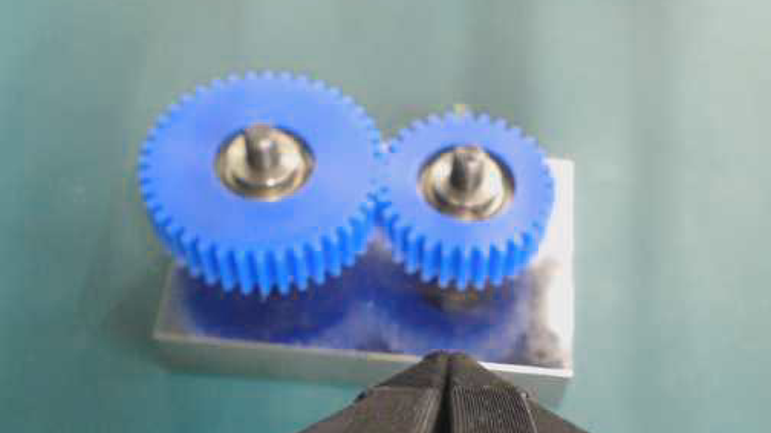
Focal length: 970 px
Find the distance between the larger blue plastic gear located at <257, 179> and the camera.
~31.9 cm.
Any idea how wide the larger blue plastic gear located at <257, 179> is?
~7.7 cm.
